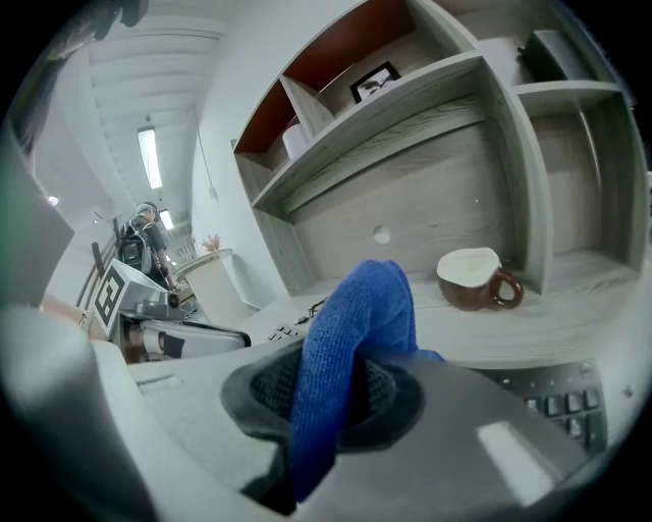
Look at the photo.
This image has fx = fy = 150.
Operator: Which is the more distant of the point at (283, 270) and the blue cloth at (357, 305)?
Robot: the point at (283, 270)
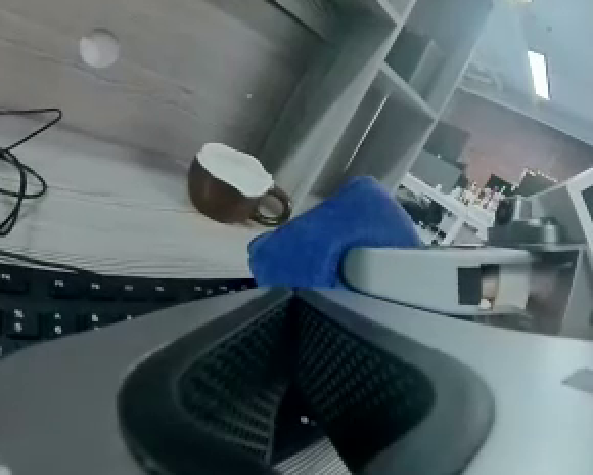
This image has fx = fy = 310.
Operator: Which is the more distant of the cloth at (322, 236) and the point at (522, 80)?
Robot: the point at (522, 80)
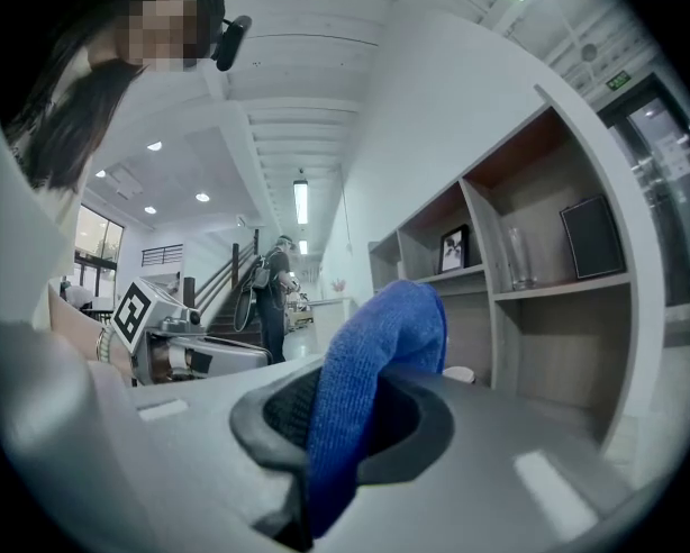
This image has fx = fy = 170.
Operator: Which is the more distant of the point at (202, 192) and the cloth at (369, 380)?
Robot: the point at (202, 192)
